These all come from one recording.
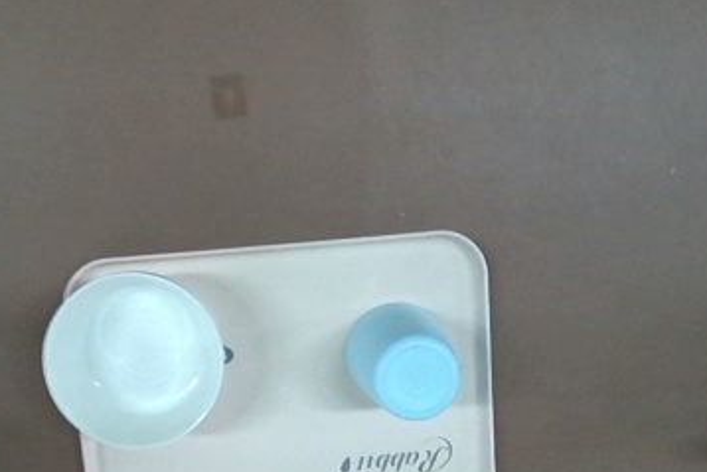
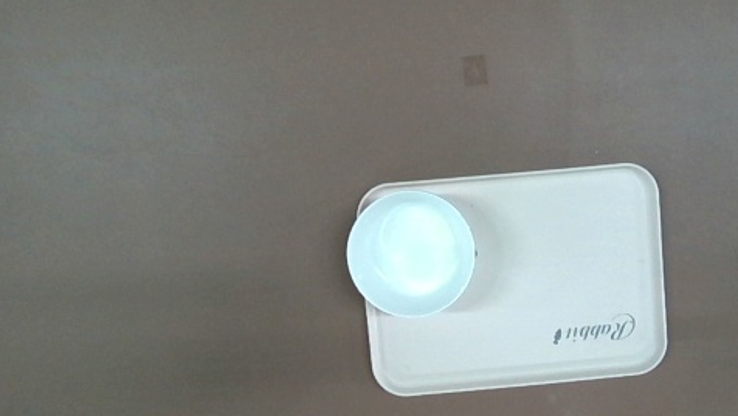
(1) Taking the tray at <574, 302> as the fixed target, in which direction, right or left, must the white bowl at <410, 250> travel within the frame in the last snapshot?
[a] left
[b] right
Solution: b
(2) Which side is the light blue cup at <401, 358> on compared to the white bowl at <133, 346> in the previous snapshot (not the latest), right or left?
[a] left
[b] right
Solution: b
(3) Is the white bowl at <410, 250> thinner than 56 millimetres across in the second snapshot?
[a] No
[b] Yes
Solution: a
